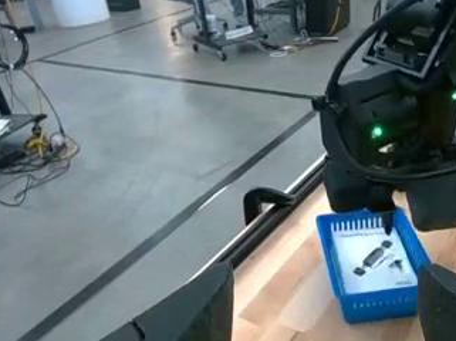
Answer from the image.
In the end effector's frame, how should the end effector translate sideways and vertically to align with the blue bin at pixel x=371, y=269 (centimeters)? Move 8.9 cm right and 20.2 cm down.
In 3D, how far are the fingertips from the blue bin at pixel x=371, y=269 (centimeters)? I estimate 44.4 cm.
